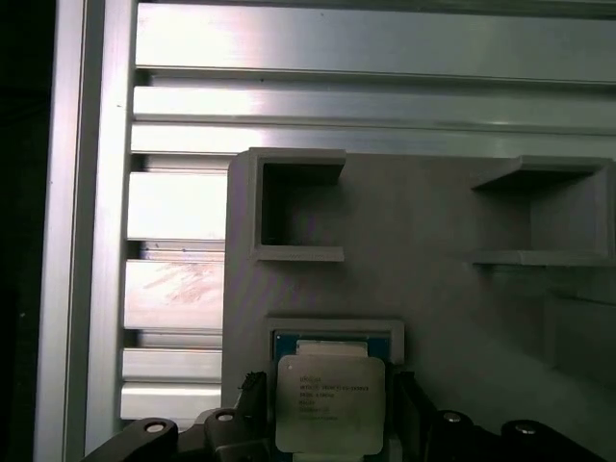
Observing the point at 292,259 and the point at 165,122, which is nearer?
the point at 292,259

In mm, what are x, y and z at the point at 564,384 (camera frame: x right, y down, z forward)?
(114, 66, 166)

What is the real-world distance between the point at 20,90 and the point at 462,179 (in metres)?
1.230

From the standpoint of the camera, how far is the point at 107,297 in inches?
6.71

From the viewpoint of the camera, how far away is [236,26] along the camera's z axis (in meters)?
0.176

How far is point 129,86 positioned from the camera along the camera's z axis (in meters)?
0.174

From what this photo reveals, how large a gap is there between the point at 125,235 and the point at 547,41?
21.7cm

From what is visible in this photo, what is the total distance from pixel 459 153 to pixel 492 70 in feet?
0.140

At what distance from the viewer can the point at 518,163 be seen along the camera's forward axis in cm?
13.4

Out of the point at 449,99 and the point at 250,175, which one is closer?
the point at 250,175

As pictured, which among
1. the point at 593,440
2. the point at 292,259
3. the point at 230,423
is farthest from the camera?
the point at 593,440

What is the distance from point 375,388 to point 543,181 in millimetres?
104

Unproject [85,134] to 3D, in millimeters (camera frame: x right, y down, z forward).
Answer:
(-101, -46, 172)

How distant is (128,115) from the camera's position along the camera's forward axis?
0.174 m

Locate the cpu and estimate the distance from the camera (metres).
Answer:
(329,398), 0.148 metres

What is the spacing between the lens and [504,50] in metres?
0.178

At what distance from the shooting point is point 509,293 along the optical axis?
167 mm

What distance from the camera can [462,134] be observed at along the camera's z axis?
0.177 m
